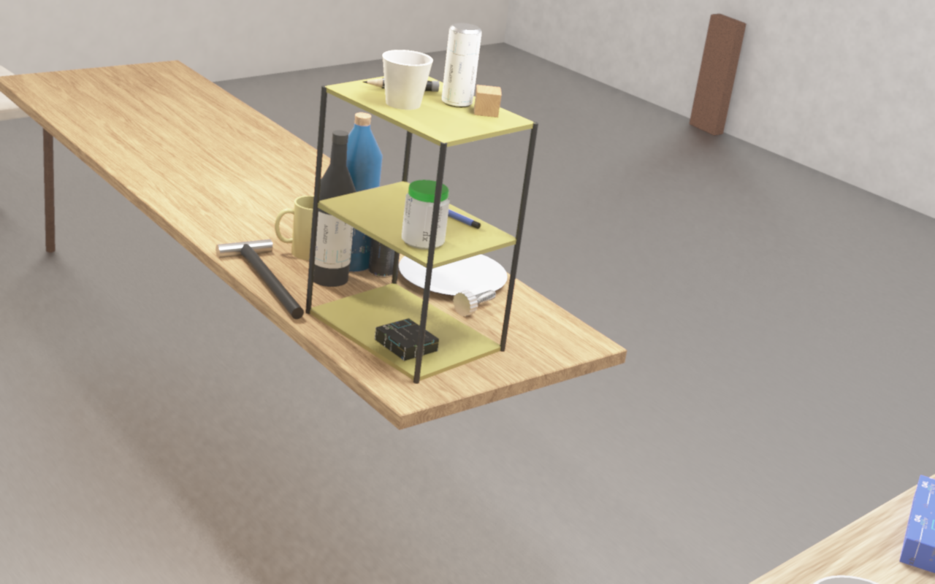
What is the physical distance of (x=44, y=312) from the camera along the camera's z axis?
11.935ft

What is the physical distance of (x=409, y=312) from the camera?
252.1 centimetres

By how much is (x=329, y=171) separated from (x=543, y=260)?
1.878m

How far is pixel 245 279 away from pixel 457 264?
17.26 inches

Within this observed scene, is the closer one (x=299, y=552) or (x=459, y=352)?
(x=459, y=352)

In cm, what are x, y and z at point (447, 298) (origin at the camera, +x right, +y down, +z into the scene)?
(-3.9, 1.2, 261.1)

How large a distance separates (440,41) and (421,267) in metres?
3.784

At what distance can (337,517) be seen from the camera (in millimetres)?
2963

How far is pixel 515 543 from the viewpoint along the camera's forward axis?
9.687ft

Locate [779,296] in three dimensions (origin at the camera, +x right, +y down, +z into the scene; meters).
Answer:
(0.992, 0.015, 4.286)

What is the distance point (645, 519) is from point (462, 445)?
485 millimetres

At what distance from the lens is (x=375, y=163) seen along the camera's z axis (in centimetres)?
258.2

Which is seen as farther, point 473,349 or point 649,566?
point 649,566

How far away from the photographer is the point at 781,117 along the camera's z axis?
5.502 meters

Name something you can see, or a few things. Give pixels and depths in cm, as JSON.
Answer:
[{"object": "can", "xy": [461, 65], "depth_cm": 224.2}, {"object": "jar", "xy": [423, 214], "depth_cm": 222.9}]

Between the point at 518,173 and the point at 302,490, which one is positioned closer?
the point at 302,490

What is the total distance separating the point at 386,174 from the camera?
4843mm

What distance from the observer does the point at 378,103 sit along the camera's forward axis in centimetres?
225.1
